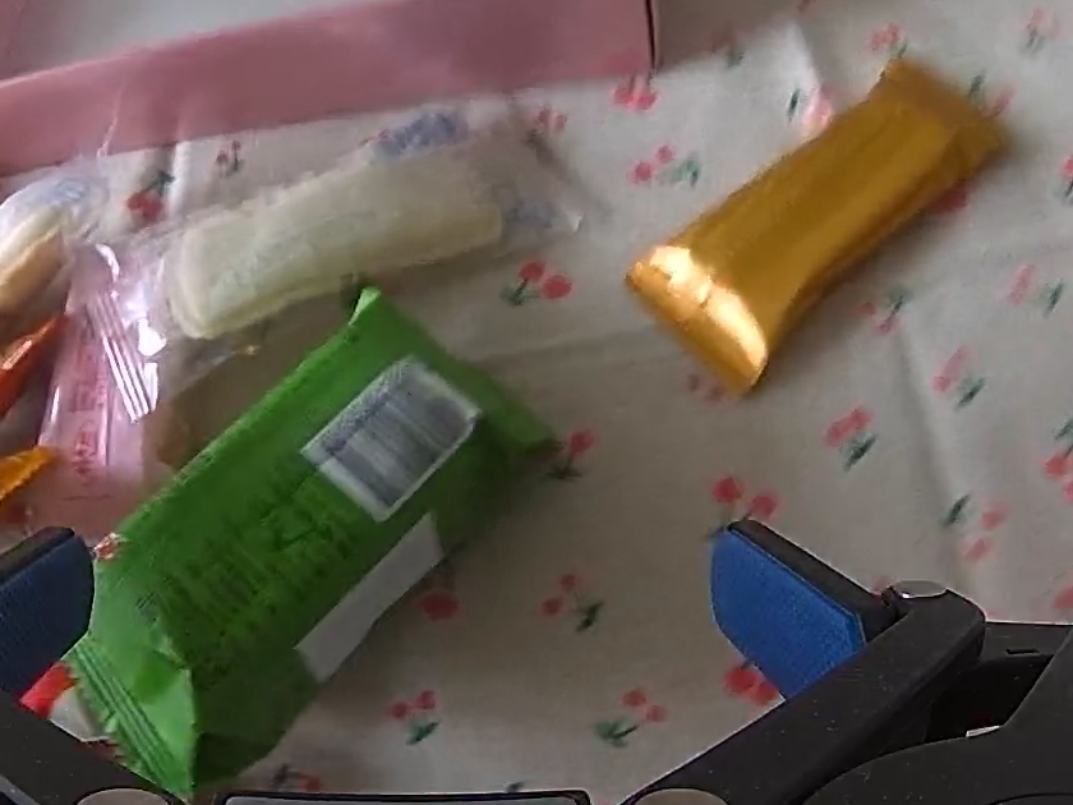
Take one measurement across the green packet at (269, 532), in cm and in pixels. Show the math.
True size ≈ 4.8 cm
Endpoints: (191, 460), (371, 627)
Apparent size = √((371 - 191)² + (627 - 460)²) = 246 px
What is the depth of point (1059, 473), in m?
0.173
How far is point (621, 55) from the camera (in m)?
0.246
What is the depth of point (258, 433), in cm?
18.3
